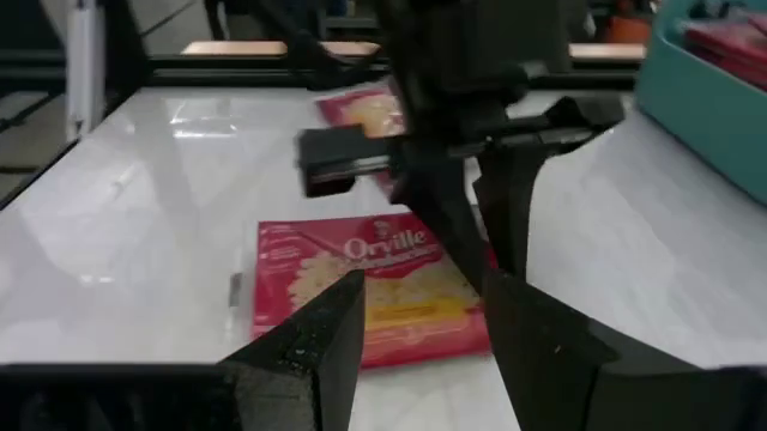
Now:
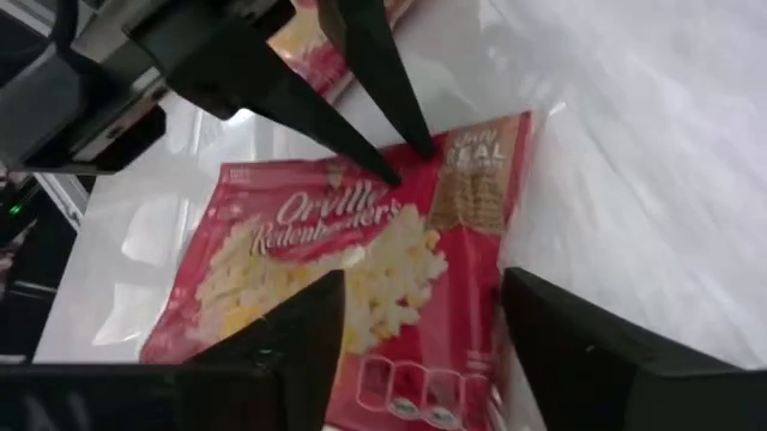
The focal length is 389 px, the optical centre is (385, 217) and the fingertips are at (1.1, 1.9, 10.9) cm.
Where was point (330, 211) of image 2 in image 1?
[390, 248]
